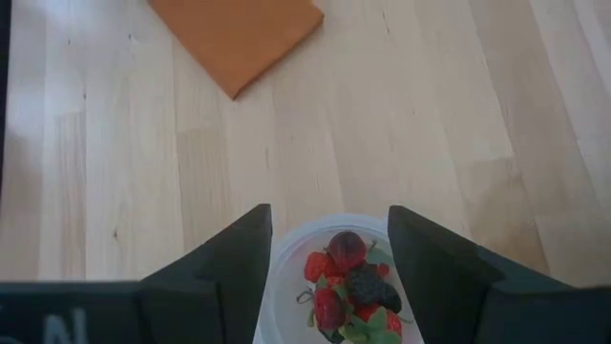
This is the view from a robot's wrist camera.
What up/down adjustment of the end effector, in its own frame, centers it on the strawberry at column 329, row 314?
9 cm down
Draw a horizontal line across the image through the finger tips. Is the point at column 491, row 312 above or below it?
Below
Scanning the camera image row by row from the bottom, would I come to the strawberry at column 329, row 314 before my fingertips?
Yes
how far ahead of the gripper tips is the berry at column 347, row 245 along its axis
8 cm
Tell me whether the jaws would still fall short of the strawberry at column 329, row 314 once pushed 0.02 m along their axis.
Yes
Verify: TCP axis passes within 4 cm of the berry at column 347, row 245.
No
